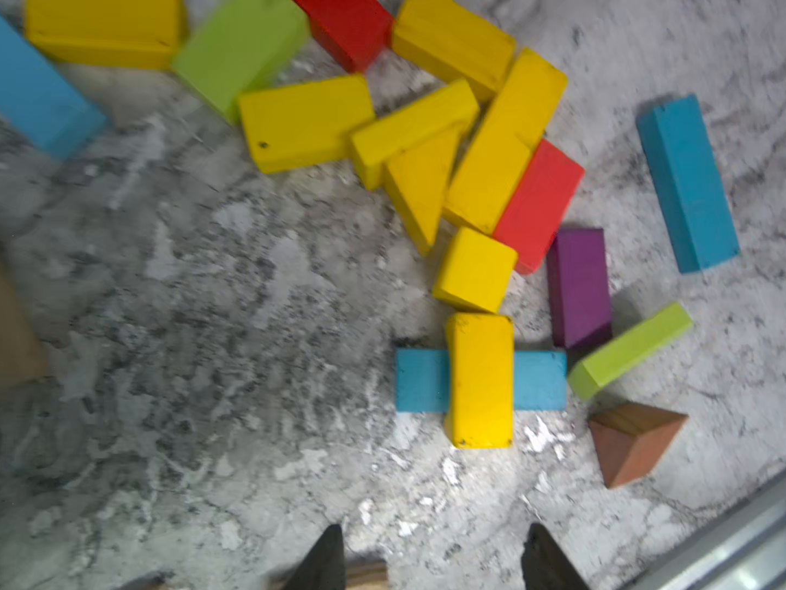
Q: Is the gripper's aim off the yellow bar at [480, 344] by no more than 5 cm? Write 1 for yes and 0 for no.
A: 1
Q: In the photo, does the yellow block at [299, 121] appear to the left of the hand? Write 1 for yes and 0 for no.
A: 1
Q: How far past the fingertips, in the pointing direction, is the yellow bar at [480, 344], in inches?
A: 3.3 in
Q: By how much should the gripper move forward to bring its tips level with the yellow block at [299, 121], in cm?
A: 12.9 cm
